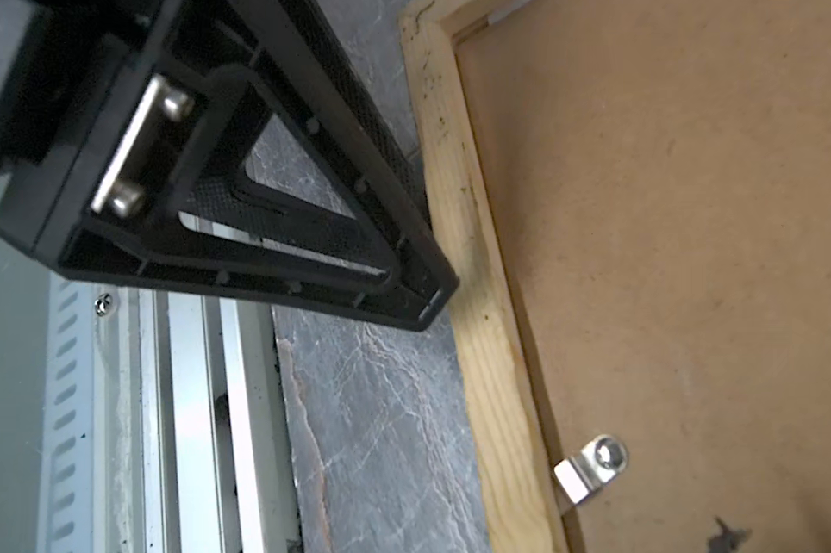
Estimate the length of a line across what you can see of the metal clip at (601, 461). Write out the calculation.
True span: about 1.6 cm
Endpoints: (562, 488), (624, 446)
Span in pixels = sqrt((624 - 562)^2 + (488 - 446)^2) = 75 px
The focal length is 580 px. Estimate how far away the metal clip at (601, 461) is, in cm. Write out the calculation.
Distance from the camera = focal length * true span / span in pixels = 580 * 1.6 / 75 = 12.4 cm
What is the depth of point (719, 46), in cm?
14.0
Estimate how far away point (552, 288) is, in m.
0.149
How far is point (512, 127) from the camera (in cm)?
16.7
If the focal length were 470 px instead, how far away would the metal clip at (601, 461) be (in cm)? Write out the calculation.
Distance from the camera = focal length * true span / span in pixels = 470 * 1.6 / 75 = 10.0 cm
